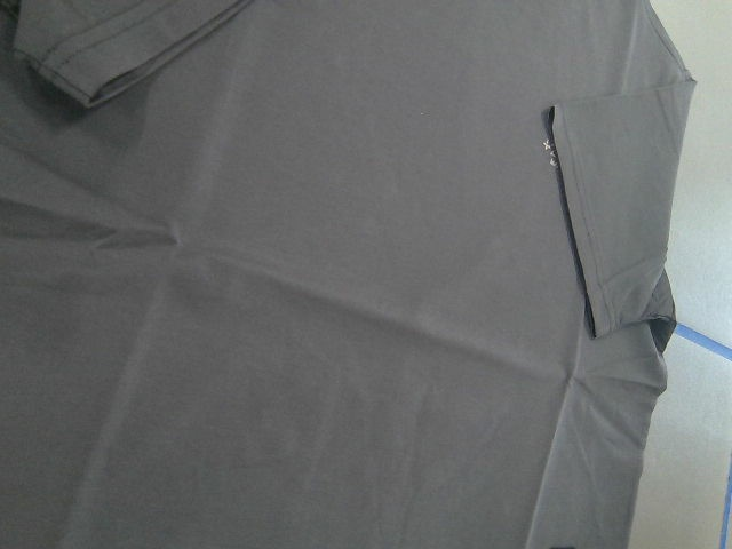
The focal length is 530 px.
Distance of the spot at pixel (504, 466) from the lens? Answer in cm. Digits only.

35.2

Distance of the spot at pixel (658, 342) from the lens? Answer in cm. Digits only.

43.2

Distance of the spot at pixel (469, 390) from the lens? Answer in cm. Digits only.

33.9

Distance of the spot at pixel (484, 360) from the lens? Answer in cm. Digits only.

34.6

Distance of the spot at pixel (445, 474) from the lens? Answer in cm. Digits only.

32.7

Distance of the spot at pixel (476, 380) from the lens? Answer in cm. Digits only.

34.2

